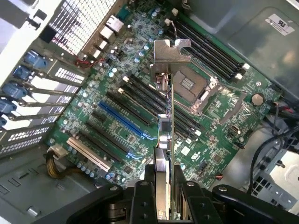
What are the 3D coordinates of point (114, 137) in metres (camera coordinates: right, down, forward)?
(-0.061, 0.041, 0.319)

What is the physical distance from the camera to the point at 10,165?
238 millimetres

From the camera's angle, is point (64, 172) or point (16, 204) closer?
point (16, 204)

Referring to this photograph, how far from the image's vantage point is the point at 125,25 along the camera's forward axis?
30.7 cm

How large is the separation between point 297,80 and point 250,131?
10.0 centimetres

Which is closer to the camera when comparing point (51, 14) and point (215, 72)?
point (51, 14)

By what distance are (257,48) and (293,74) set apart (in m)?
0.06

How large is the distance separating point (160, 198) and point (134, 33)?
27.1cm

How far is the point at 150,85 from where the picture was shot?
1.030ft

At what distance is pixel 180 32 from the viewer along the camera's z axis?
0.31 meters

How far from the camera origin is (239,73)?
29.5 cm

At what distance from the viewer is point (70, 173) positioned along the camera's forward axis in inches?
11.90

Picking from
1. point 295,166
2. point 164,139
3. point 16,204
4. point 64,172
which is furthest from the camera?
point 64,172

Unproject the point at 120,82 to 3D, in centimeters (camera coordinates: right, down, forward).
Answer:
(-4.7, -5.1, 29.7)

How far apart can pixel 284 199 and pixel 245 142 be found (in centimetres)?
9.2

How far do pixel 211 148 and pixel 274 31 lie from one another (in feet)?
0.63

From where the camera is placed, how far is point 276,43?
0.766 ft

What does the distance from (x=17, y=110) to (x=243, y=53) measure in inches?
13.11

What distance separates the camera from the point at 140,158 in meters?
0.31

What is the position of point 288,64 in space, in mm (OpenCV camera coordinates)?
(194, -69, 253)

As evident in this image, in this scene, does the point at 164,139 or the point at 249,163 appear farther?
the point at 249,163

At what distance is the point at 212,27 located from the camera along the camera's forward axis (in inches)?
11.66

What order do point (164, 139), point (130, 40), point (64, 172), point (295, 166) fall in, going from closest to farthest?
point (164, 139), point (295, 166), point (64, 172), point (130, 40)
